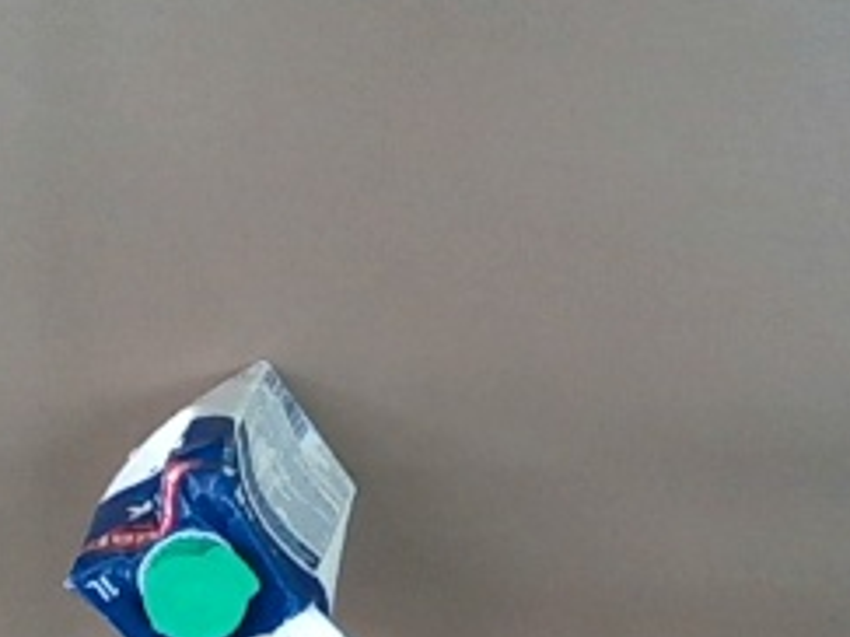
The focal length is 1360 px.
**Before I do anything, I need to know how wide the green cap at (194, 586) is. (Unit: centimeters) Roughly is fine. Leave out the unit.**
3

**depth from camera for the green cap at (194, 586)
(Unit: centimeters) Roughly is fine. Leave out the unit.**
40

